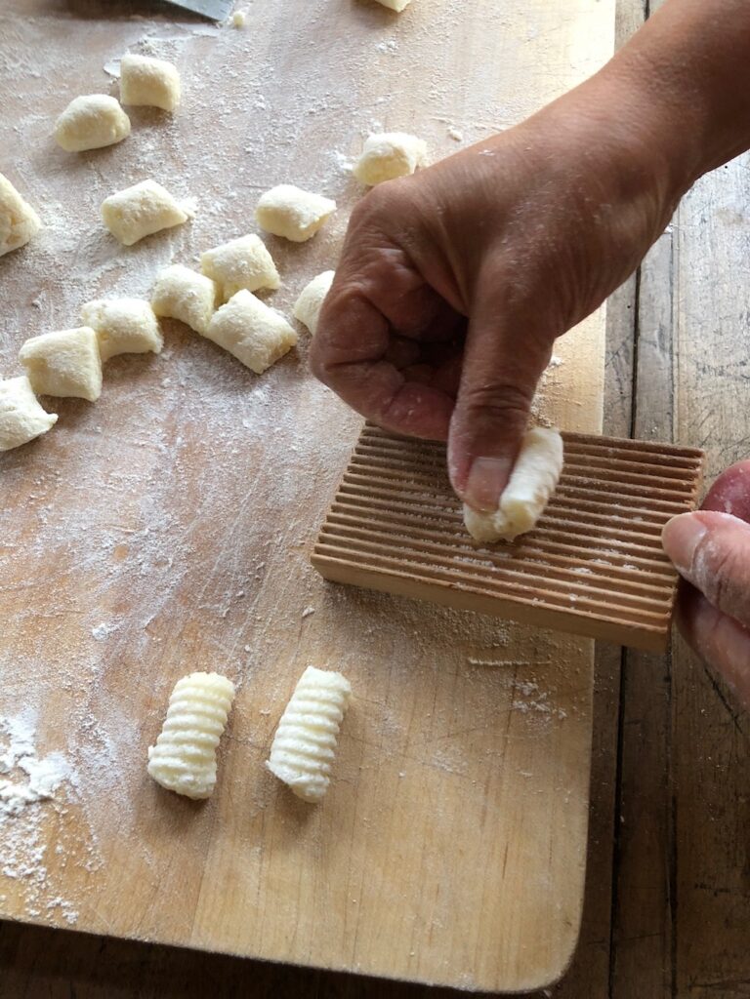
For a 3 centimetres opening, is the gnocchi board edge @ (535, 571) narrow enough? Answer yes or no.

No

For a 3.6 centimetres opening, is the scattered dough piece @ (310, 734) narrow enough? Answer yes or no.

Yes

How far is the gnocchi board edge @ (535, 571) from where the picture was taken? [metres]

Approximately 0.386 metres

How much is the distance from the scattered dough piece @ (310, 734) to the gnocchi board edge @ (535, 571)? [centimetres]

Approximately 7.8 centimetres

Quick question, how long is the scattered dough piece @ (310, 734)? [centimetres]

Approximately 3.6 centimetres

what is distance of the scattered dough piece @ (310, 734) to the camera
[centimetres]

Approximately 38.5 centimetres

